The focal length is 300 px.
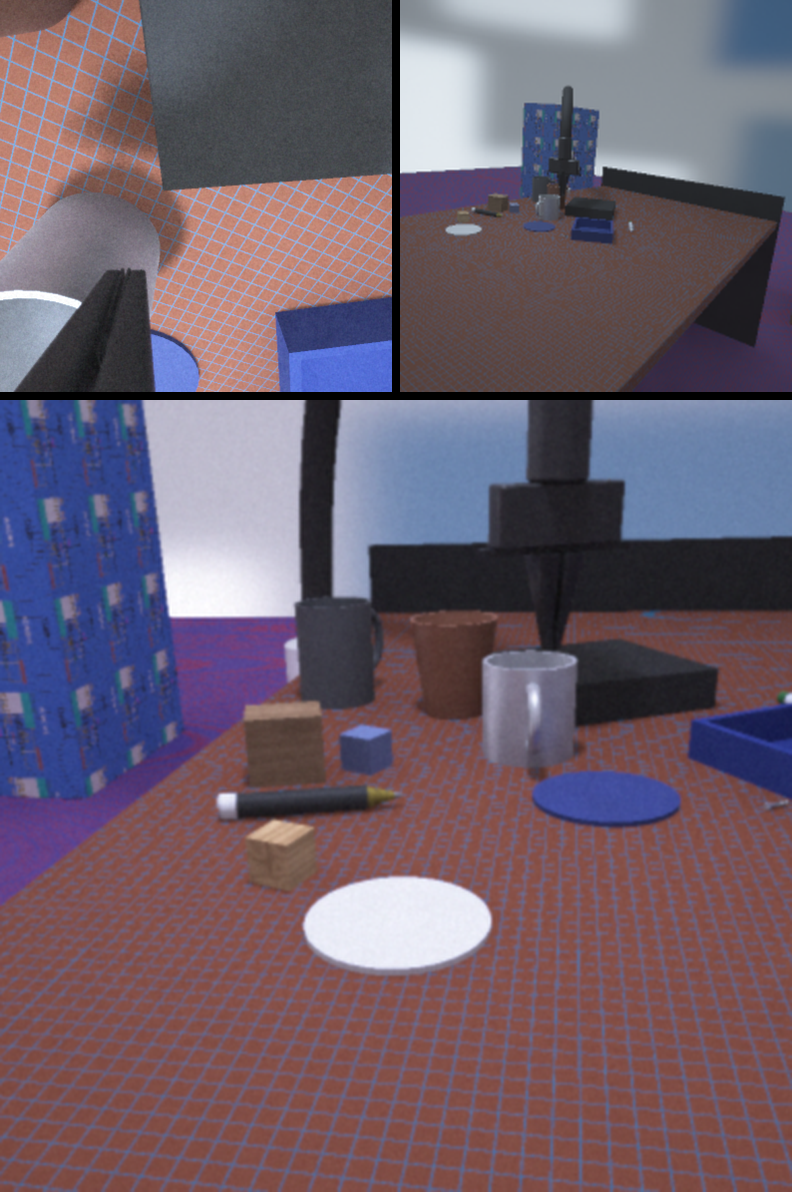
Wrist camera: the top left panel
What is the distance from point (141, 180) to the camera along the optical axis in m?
0.17

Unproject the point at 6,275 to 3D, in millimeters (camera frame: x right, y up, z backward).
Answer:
(-67, -28, -106)

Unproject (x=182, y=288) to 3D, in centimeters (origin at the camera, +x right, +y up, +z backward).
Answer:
(-0.9, -6.2, -20.0)

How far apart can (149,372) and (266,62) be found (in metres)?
0.10

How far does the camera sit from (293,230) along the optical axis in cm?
18.3

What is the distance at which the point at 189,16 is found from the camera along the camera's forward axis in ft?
0.33

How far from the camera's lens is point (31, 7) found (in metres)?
0.09

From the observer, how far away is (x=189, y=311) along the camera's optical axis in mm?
209

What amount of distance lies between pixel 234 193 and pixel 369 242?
94 mm

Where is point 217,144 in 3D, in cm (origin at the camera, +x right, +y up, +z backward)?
(0.8, 2.1, -11.9)

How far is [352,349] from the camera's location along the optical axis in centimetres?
18.2

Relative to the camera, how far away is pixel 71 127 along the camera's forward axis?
0.15 m

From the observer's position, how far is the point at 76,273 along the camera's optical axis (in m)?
0.11

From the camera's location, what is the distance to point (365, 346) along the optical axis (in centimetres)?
18.1
